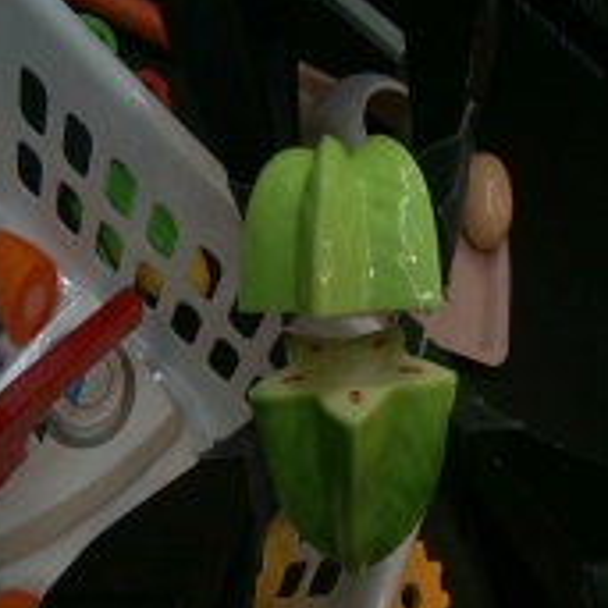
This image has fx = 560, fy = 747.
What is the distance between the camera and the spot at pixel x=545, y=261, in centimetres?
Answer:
46.5
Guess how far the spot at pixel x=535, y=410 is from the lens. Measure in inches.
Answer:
16.2
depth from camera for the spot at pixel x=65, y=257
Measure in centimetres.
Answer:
32.2
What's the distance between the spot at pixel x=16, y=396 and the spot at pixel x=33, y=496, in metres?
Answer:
0.048
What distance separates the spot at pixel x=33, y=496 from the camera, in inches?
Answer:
10.0
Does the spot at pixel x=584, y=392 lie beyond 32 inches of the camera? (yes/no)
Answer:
No.
